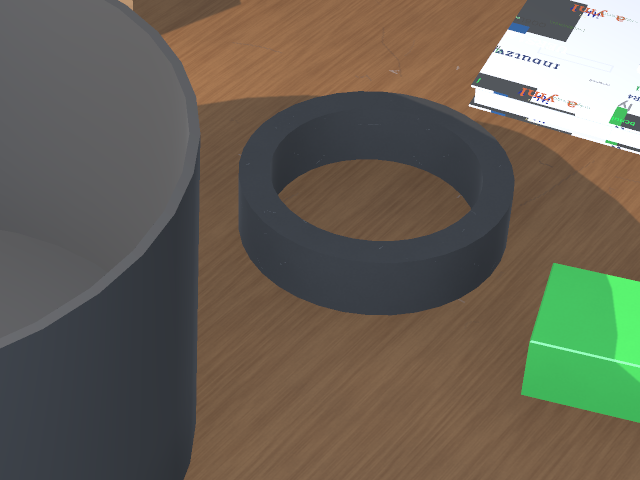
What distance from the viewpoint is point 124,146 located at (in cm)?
52.5

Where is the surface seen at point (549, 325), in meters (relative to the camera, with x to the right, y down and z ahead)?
(0.074, 0.027, 0.526)

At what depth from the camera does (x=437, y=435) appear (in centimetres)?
52.1

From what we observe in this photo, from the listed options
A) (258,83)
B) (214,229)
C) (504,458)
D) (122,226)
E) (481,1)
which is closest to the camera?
(504,458)

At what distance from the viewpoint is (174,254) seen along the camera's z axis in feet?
1.411

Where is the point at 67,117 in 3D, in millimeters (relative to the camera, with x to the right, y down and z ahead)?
(-83, -40, 538)

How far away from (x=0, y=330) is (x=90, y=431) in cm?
13.0

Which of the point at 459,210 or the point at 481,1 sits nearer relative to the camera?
the point at 459,210

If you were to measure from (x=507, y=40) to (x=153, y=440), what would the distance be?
285 mm

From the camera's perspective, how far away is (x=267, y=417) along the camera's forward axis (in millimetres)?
525

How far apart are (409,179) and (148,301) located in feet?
0.709

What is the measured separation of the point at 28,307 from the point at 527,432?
172 millimetres

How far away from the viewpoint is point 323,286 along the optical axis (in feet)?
1.834

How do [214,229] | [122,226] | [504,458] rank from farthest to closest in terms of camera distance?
[214,229] → [122,226] → [504,458]

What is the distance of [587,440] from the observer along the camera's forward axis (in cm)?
52.2

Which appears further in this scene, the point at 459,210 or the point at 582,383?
the point at 459,210

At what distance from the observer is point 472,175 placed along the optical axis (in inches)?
23.64

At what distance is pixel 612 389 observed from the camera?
1.714 feet

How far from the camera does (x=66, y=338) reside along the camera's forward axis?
0.396 m

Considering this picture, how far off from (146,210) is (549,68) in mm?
208

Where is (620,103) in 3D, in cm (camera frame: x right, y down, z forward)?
(11.8, -5.4, 64.4)

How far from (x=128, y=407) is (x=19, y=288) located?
0.452ft
